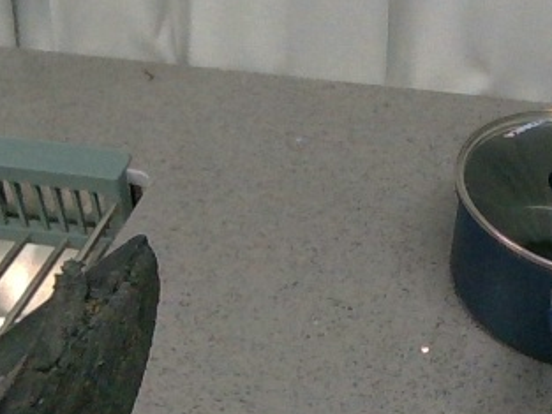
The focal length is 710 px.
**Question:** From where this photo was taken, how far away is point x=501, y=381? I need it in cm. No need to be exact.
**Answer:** approximately 43cm

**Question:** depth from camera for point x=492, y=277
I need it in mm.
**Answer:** approximately 417mm

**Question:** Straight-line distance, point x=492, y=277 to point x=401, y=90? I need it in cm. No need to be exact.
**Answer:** approximately 33cm

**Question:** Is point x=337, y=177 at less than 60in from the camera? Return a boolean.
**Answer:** true

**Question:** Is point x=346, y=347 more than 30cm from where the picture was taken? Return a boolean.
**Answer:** true

